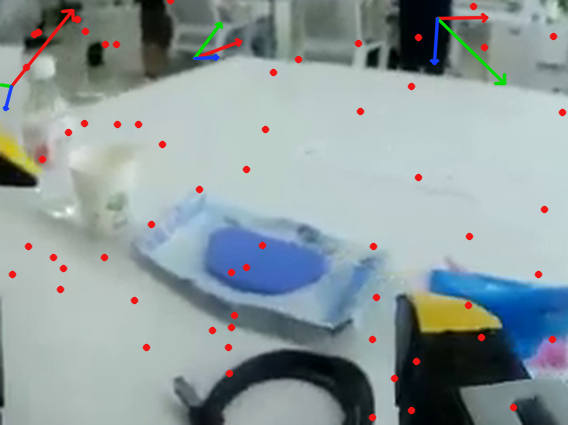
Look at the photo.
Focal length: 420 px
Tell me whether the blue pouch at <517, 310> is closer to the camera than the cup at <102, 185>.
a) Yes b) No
a
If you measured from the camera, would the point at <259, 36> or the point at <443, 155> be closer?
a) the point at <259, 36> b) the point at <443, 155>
b
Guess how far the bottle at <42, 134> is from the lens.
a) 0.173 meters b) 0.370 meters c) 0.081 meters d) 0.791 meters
b
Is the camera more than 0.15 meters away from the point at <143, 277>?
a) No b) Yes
b
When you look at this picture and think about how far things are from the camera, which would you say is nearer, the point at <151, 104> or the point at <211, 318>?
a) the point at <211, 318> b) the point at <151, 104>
a
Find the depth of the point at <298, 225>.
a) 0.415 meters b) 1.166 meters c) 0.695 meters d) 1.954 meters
a
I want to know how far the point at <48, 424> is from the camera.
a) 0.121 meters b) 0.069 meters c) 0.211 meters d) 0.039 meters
c
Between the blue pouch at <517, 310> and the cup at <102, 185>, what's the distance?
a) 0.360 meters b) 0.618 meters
a
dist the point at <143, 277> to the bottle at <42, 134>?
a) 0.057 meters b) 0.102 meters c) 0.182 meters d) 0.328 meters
c
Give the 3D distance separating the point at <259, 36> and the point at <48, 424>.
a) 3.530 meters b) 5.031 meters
a
